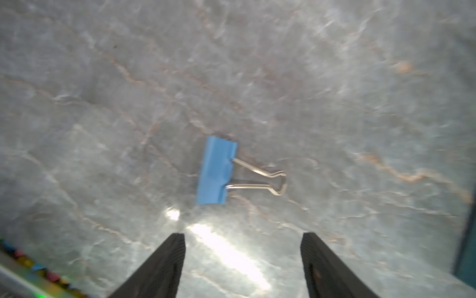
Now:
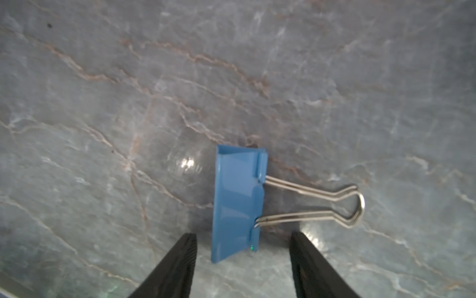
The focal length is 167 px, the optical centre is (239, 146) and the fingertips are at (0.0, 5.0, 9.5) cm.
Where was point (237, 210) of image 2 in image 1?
[214, 179]
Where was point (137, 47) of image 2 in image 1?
[169, 72]
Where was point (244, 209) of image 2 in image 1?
[219, 178]
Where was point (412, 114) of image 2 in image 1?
[309, 136]
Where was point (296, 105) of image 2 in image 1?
[254, 121]
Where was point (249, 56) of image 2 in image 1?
[232, 91]
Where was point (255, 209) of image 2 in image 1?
[225, 179]
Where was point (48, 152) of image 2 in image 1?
[82, 122]
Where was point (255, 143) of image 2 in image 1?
[230, 138]
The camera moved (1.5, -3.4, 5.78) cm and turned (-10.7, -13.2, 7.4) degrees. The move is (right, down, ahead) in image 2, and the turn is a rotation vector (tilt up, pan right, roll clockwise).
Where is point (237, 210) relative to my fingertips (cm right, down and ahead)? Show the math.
Same point in image 1: (214, 179)
Lens distortion: small
With the camera's turn undone = (214, 179) rotated by (10.7, 13.2, -7.4) degrees = (255, 148)
Parallax in y = 148 − 210 = -62 px
Pixels from centre = 148 − 146 = 2 px
Depth = (focal length × move down − pixels from centre × move ahead) / parallax = (167 × (-3.4) − 2 × 5.78) / (-62) = (-567.8 − 11.56) / (-62) = -579.36 / (-62) = 9.3 cm
Right of the camera ≈ -0.1 cm
Down from the camera ≈ 3.3 cm
Offset = (right, down, depth) − fingertips = (-0.1, 3.3, 9.3) − (0.0, 5.0, 9.5) = (-0.1, -1.7, -0.2) cm
Between the fingers? maybe
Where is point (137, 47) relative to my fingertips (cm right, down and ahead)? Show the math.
Same point in image 1: (169, 72)
Lens distortion: small
With the camera's turn undone = (169, 72) rotated by (10.7, 13.2, -7.4) degrees = (195, 46)
Parallax in x = 195 − 137 = 58 px
Pixels from centre = 195 − 239 = -44 px
Depth = (focal length × move right − pixels from centre × move ahead) / parallax = (167 × 1.5 − (-44) × 5.78) / 58 = (250.5 − (-254.32)) / 58 = 504.82 / 58 = 8.7 cm
Right of the camera ≈ -5.3 cm
Down from the camera ≈ -4.8 cm
Offset = (right, down, depth) − fingertips = (-5.3, -4.8, 8.7) − (0.0, 5.0, 9.5) = (-5.3, -9.8, -0.8) cm
Between the fingers? no
